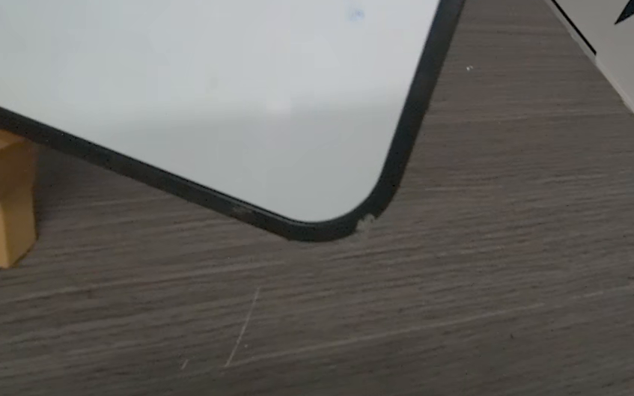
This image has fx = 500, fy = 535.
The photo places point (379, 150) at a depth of 5.0 inches.
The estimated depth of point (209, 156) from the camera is 5.4 inches.
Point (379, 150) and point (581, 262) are 5.3 inches apart.
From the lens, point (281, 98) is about 5.1 inches away.
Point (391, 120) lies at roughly 4.9 inches from the camera.
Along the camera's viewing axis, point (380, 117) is 4.9 inches out.
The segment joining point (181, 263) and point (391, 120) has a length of 3.9 inches.
